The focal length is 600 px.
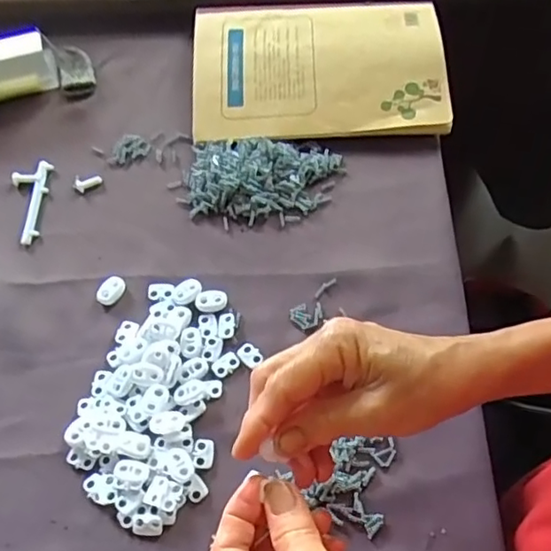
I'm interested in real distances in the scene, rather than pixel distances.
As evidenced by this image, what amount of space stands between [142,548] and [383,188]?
1.020 feet

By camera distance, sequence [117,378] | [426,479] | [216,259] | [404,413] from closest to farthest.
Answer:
[404,413], [426,479], [117,378], [216,259]

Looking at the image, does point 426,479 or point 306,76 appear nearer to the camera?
point 426,479

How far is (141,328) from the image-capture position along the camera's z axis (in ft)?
1.414

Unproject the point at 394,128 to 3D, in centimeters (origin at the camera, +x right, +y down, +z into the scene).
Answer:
(9.8, -11.7, 49.7)

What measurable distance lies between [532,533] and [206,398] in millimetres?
224

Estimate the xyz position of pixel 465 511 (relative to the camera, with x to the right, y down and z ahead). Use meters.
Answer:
(0.118, 0.146, 0.350)

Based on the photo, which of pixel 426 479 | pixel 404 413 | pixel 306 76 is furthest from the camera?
pixel 306 76

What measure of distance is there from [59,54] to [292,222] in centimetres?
27.1

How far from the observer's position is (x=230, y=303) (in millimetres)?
437

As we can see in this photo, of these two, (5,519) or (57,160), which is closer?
(5,519)

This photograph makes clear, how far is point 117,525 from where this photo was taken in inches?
14.49

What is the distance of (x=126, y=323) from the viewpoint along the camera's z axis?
0.436 meters

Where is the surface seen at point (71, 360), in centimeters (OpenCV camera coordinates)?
(-14.1, 6.1, 42.6)

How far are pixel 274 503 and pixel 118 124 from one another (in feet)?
1.206

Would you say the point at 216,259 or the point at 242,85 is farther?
the point at 242,85

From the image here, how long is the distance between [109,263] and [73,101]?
17.0 centimetres

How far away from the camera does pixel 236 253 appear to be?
18.09 inches

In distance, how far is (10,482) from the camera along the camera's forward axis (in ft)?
1.279

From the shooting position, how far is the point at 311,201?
47.5cm

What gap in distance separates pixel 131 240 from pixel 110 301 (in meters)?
0.055

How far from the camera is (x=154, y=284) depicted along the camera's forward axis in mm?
451

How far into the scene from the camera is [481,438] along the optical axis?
0.371 metres
